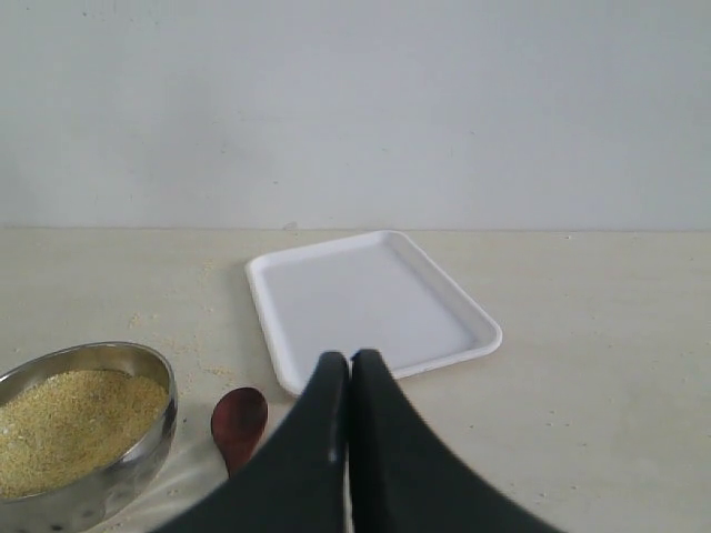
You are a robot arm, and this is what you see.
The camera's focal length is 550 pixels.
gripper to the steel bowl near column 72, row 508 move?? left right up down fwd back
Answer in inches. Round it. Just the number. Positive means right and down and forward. -6, 7, 5
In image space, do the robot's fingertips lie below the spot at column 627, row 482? No.
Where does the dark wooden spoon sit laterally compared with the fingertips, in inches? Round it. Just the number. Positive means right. -3
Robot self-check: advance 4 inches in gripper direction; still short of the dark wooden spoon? Yes.
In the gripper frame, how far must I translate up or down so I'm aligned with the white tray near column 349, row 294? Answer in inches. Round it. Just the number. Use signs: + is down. 7
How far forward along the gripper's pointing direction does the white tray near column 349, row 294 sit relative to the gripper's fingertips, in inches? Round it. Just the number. 16
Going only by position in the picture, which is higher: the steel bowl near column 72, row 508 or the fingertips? The fingertips.
